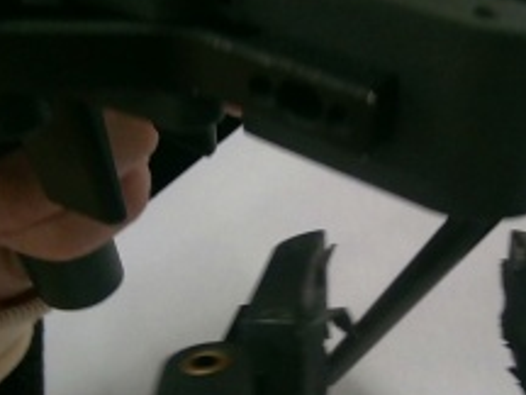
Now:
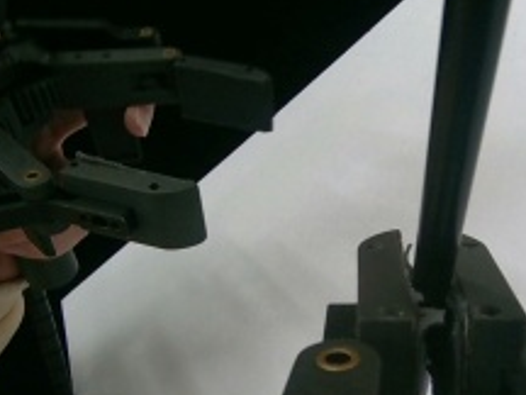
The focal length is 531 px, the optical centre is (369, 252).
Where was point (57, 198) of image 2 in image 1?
moved
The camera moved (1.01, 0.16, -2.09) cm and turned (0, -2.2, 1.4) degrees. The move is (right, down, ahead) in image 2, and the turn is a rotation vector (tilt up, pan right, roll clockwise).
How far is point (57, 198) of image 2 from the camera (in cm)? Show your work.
Same point in image 1: it moved, so can't triangulate
Estimated depth ≈ 16.2 cm
